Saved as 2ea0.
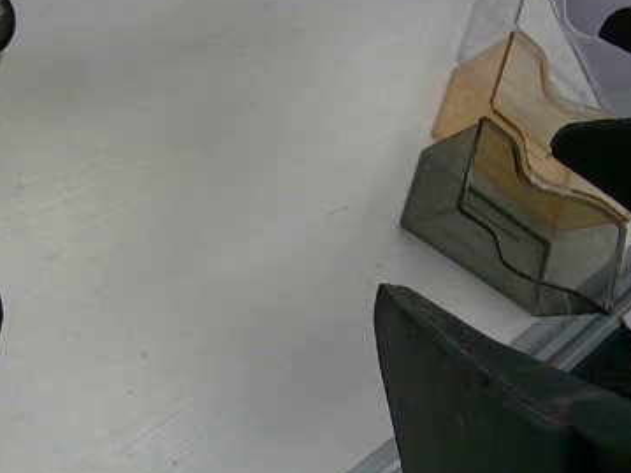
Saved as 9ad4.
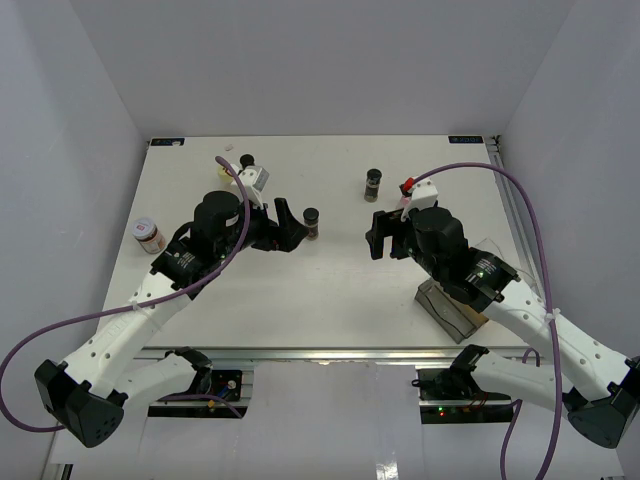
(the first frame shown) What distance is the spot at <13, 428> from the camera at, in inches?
13.8 inches.
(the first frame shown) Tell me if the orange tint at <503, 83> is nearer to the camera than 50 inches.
Yep.
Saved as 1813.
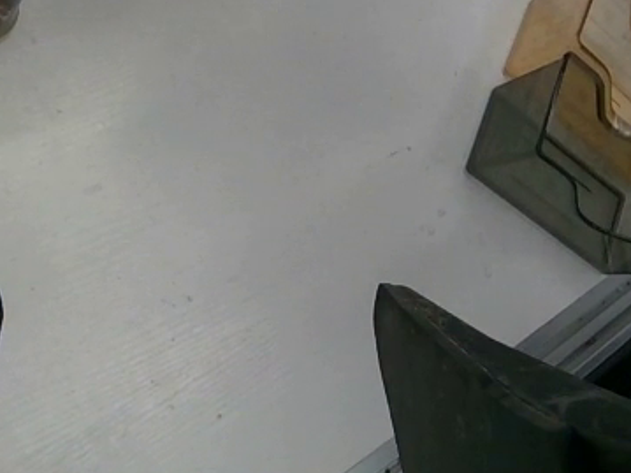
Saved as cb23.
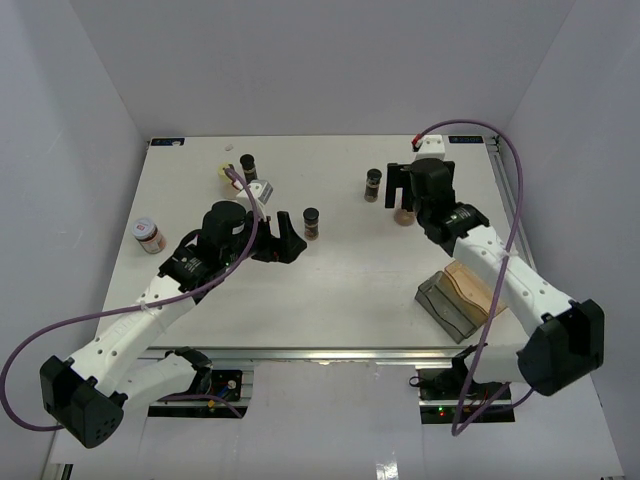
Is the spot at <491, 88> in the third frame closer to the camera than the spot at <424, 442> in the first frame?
Nope.
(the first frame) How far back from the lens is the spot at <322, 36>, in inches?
20.8 inches.
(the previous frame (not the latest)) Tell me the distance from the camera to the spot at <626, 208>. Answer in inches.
22.8 inches.
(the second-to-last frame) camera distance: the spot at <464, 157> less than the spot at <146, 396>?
Nope.
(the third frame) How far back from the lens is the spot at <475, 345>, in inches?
4.3 inches.
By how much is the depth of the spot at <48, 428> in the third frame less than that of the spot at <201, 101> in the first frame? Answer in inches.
5.2 inches.
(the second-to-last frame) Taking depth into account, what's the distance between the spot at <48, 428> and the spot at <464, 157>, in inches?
12.7 inches.
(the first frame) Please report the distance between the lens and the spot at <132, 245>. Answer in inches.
16.1 inches.
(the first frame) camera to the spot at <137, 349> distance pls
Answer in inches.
15.7 inches.
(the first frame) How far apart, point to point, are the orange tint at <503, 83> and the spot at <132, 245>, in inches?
12.1 inches.
